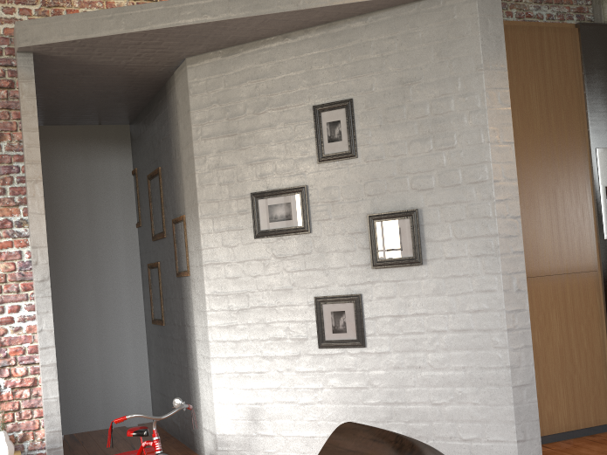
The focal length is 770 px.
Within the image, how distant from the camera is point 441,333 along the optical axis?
4716 millimetres

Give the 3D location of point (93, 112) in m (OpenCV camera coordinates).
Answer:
(-1.91, -1.04, 6.98)

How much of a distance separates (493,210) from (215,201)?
6.29 ft

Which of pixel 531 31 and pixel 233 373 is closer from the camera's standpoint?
pixel 233 373

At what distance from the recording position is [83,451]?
6.40 m

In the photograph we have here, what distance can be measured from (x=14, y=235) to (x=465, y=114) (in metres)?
2.99

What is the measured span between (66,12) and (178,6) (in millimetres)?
975

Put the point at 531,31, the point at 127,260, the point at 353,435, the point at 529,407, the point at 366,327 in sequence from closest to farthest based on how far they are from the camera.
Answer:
1. the point at 353,435
2. the point at 529,407
3. the point at 366,327
4. the point at 531,31
5. the point at 127,260

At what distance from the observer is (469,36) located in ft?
15.3

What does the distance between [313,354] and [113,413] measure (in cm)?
313

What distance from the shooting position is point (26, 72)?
5047mm

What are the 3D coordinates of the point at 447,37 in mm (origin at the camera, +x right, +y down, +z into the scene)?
(860, -1133, 4729)

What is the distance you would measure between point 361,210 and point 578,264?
1846 mm

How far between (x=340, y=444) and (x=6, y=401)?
298 centimetres

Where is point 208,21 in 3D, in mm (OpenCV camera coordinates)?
(-591, -1275, 4822)

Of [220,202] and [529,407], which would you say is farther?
[220,202]

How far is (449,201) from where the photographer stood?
4706 mm

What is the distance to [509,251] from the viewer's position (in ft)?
15.1

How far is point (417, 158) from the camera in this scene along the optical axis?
479 cm

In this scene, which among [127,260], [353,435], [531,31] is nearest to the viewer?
[353,435]

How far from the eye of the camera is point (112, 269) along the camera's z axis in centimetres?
748

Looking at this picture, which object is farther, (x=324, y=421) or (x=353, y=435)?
(x=324, y=421)

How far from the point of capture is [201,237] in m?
5.46
